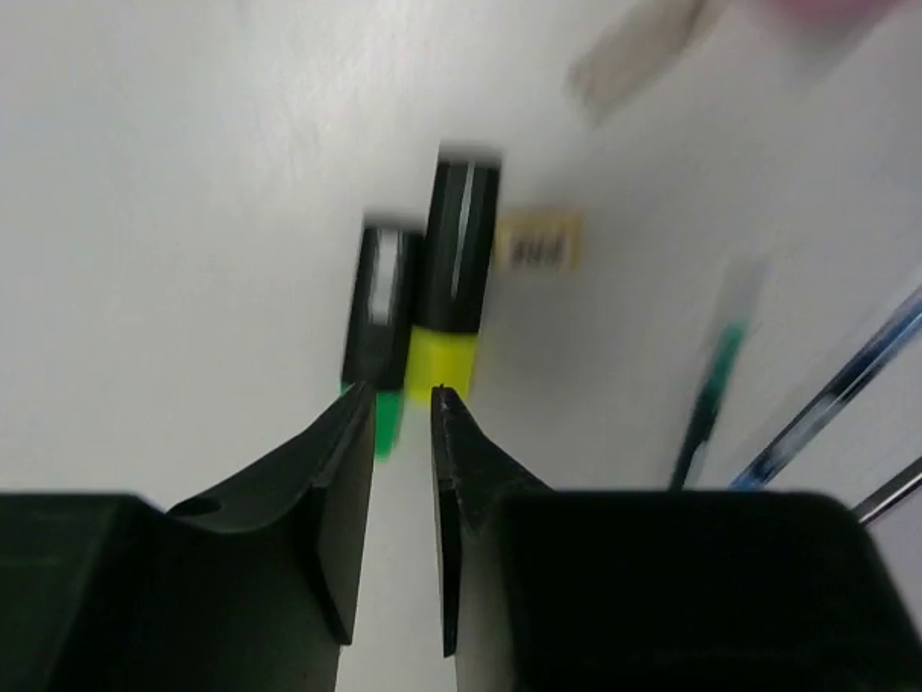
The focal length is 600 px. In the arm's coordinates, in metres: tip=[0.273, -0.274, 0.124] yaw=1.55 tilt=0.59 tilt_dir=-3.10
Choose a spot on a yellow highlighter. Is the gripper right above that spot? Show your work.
Yellow highlighter: at (467, 180)
Where the gripper would land: (422, 299)
Gap right in the image: about 0.018 m
Gap up in the image: about 0.047 m
Image right, in the arm's axes = (cos(yaw), sin(yaw)) = (cos(1.55), sin(1.55)) = (0.021, 1.000)
Image up, in the arm's axes = (-sin(yaw), cos(yaw)) = (-1.000, 0.021)
Move = gap right * image right + gap up * image up = 0.018 * (0.021, 1.000) + 0.047 * (-1.000, 0.021) = (-0.047, 0.019) m
Target = tip + move = (0.273, -0.274) + (-0.047, 0.019) = (0.226, -0.255) m
Length of the move = sqrt((-0.047)^2 + 0.019^2) = 0.051 m
Lined up (within 0.02 m)? 0.051 >= 0.02, so no
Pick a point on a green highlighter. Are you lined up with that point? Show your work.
Green highlighter: at (381, 311)
Where the gripper would land: (422, 299)
Gap right in the image: about -0.017 m
Gap up in the image: about -0.005 m
Image right, in the arm's axes = (cos(yaw), sin(yaw)) = (cos(1.55), sin(1.55)) = (0.021, 1.000)
Image up, in the arm's axes = (-sin(yaw), cos(yaw)) = (-1.000, 0.021)
Move = gap right * image right + gap up * image up = -0.017 * (0.021, 1.000) + (-0.005) * (-1.000, 0.021) = (0.005, -0.017) m
Target = tip + move = (0.273, -0.274) + (0.005, -0.017) = (0.278, -0.291) m
Length of the move = sqrt(0.005^2 + (-0.017)^2) = 0.018 m
Lined up (within 0.02 m)? 0.018 < 0.02, so yes
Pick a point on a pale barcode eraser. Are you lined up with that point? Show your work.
Pale barcode eraser: at (537, 241)
Where the gripper would land: (422, 299)
Gap right in the image: about 0.046 m
Gap up in the image: about 0.024 m
Image right, in the arm's axes = (cos(yaw), sin(yaw)) = (cos(1.55), sin(1.55)) = (0.021, 1.000)
Image up, in the arm's axes = (-sin(yaw), cos(yaw)) = (-1.000, 0.021)
Move = gap right * image right + gap up * image up = 0.046 * (0.021, 1.000) + 0.024 * (-1.000, 0.021) = (-0.023, 0.047) m
Target = tip + move = (0.273, -0.274) + (-0.023, 0.047) = (0.250, -0.227) m
Length of the move = sqrt((-0.023)^2 + 0.047^2) = 0.052 m
Lined up (within 0.02 m)? 0.052 >= 0.02, so no
